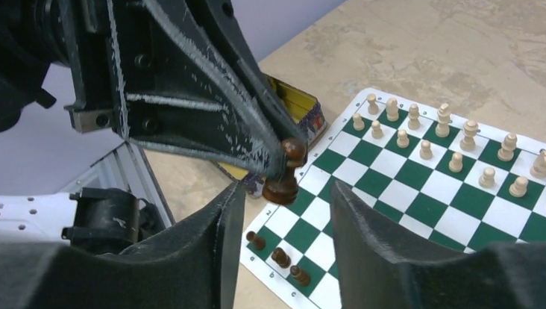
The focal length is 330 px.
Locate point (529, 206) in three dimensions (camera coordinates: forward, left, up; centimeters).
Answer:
(34.0, -28.5, -5.8)

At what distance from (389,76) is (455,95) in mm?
109

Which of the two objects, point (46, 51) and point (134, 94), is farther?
point (46, 51)

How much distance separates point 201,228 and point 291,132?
6.3 cm

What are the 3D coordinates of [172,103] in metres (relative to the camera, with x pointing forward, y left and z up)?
(0.147, 0.045, 0.023)

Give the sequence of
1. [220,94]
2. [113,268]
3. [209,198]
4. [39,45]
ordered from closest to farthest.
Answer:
[113,268]
[220,94]
[39,45]
[209,198]

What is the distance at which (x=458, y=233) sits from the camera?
35.0 centimetres

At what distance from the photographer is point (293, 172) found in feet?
0.445

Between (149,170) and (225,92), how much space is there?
0.531 meters

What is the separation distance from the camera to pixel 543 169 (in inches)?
13.38

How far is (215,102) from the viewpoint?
138 millimetres

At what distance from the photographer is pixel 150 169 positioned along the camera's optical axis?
617mm

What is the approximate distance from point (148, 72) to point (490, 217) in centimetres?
37.6

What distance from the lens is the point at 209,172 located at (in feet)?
1.803

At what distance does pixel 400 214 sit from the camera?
1.269 ft

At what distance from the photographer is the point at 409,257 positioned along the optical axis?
0.207 ft

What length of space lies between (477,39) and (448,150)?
230 millimetres

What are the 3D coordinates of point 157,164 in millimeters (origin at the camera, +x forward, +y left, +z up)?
(609, 213, -19)

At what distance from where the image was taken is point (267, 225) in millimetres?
448

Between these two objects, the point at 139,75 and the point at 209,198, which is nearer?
the point at 139,75

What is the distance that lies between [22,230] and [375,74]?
51.9 centimetres

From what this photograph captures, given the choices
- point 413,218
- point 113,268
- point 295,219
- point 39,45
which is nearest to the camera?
point 113,268

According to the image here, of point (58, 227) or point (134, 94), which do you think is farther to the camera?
point (58, 227)
